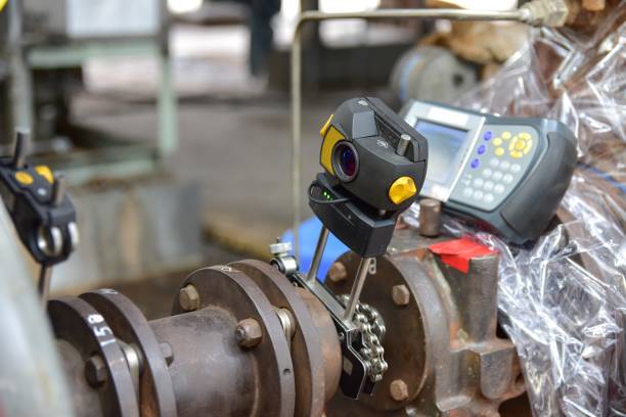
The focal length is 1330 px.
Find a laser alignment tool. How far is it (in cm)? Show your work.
Position in the image: (360, 220)
Edge pixels: (344, 394), (370, 97)
Span in the image = sqrt((370 - 344)**2 + (394 - 97)**2) = 298 px
Physical span ~ 27.8 cm
Distance from the camera = focal length * physical span / span in the image = 1330 * 27.8 / 298 = 124.1 cm
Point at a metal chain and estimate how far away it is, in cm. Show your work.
Position in the image: (370, 338)
Edge pixels: (360, 302), (379, 379)
Span in the image = sqrt((379 - 360)**2 + (379 - 302)**2) = 79 px
Physical span ~ 8.0 cm
Distance from the camera = focal length * physical span / span in the image = 1330 * 8.0 / 79 = 134.7 cm
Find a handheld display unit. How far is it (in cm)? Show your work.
Position in the image: (495, 166)
Edge pixels: (401, 112), (561, 196)
Span in the image = sqrt((561 - 401)**2 + (196 - 112)**2) = 181 px
Physical span ~ 19.3 cm
Distance from the camera = focal length * physical span / span in the image = 1330 * 19.3 / 181 = 141.8 cm
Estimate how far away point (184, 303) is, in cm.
130.2
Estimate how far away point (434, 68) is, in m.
2.131
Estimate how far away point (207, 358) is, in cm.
121.3
